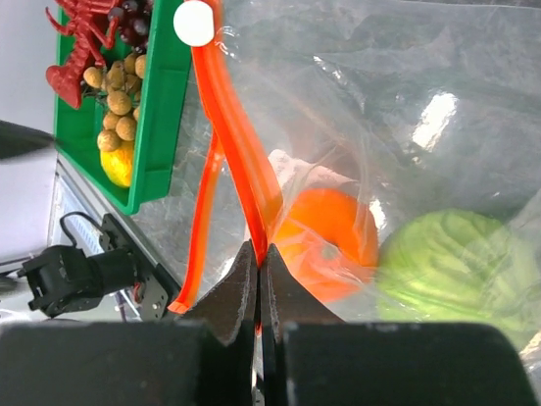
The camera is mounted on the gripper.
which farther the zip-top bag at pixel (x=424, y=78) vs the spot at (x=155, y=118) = spot at (x=155, y=118)
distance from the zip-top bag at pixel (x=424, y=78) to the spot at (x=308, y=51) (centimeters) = 11.1
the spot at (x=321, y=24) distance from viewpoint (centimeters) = 33.3
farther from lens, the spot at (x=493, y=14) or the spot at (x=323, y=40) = spot at (x=323, y=40)
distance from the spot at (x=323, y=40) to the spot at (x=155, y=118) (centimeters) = 21.4
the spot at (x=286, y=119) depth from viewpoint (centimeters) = 36.9
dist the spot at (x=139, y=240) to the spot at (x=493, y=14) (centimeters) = 52.2
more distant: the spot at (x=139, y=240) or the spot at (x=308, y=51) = spot at (x=139, y=240)
